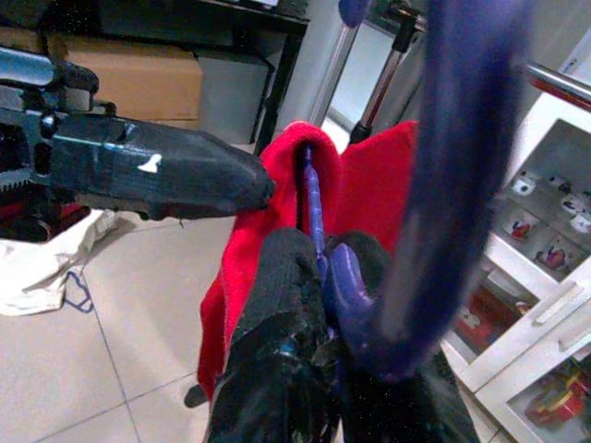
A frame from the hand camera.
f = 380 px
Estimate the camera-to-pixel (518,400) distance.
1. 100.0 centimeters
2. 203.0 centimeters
1. 100.0 centimeters

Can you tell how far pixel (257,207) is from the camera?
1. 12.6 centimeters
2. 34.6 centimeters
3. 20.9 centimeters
1. 12.6 centimeters

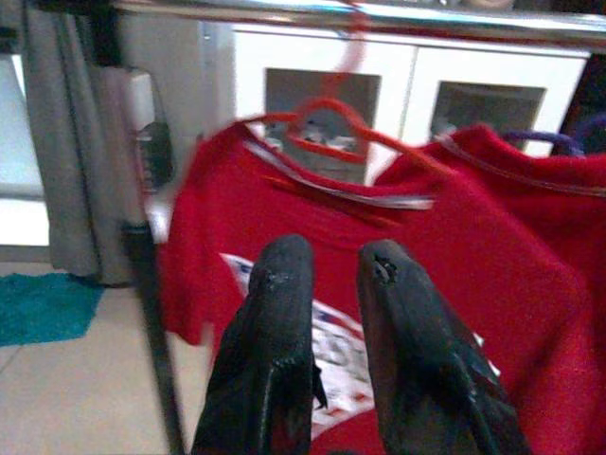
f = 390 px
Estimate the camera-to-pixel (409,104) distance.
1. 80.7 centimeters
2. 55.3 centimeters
1. 80.7 centimeters

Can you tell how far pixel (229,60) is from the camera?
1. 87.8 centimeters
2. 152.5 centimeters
1. 87.8 centimeters

